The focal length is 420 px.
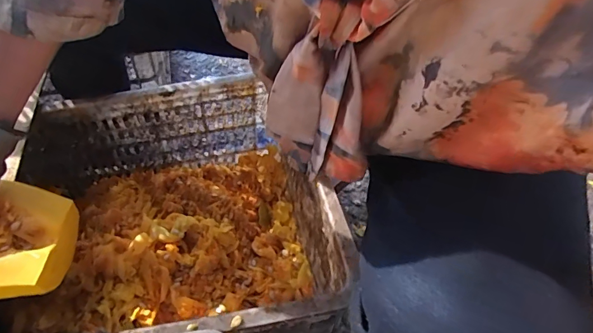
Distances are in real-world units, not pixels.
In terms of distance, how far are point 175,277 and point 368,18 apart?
0.496 metres

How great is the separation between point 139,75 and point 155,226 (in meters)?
0.365

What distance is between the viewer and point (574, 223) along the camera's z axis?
0.293m

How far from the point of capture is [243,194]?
28.45 inches

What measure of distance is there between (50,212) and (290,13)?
0.308 meters

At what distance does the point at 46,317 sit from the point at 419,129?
1.760 ft

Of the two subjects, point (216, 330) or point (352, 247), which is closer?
point (216, 330)

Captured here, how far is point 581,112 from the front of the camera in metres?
0.206

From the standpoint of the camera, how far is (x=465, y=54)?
0.222 meters

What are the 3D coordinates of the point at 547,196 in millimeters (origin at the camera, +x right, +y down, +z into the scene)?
(155, 18, 293)

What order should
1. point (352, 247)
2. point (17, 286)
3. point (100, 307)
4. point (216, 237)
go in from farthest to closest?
point (216, 237) → point (100, 307) → point (352, 247) → point (17, 286)

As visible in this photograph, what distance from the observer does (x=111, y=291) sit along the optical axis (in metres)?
0.554

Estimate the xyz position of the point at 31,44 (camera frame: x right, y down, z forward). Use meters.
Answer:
(-0.250, -0.115, 0.352)

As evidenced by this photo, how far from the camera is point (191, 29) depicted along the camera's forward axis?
0.503 meters

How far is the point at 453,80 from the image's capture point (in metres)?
0.235

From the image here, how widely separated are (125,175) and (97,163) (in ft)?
0.181

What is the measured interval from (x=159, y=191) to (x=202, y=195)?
8.2 cm

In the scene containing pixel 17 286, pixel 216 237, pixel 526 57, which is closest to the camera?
pixel 526 57

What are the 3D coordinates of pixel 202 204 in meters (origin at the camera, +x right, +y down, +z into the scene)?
(-0.155, 0.061, 0.658)

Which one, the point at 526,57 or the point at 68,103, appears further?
the point at 68,103

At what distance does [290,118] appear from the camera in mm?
321

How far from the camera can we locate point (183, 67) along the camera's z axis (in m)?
0.994

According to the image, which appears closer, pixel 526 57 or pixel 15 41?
pixel 526 57
